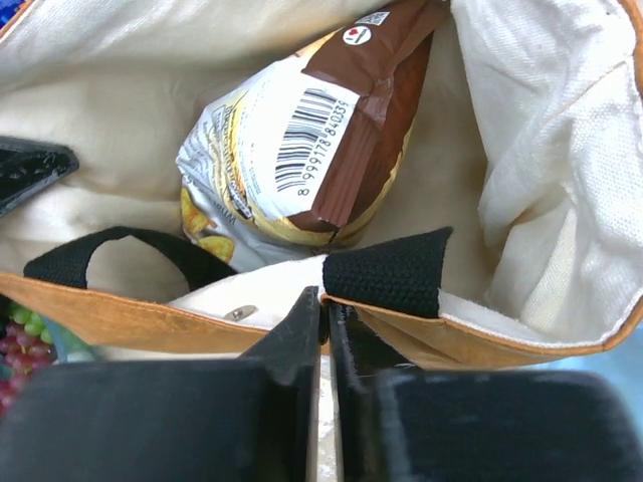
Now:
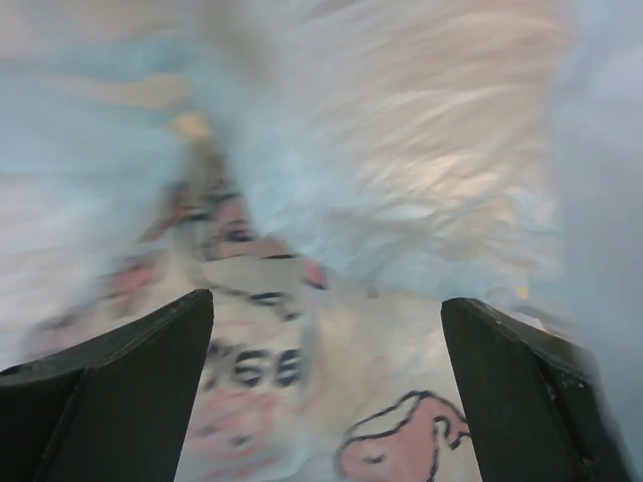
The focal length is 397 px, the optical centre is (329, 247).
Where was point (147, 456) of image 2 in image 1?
on the gripper
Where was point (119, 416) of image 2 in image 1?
on the gripper
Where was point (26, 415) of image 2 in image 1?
on the gripper
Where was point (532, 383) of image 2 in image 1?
on the gripper
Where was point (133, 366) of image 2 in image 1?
on the gripper
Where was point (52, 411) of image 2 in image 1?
on the gripper
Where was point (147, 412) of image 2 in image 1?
on the gripper
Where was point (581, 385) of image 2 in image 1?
on the gripper
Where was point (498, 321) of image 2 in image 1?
on the gripper
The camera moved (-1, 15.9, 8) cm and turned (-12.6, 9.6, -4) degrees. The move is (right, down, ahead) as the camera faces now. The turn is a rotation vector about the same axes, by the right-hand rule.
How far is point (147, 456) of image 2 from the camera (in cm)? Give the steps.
Same point in image 1: it moves with the camera, so can't triangulate
Depth ≈ 9.6 cm
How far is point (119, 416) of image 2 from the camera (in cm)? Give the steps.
Same point in image 1: it moves with the camera, so can't triangulate
Depth ≈ 8.3 cm
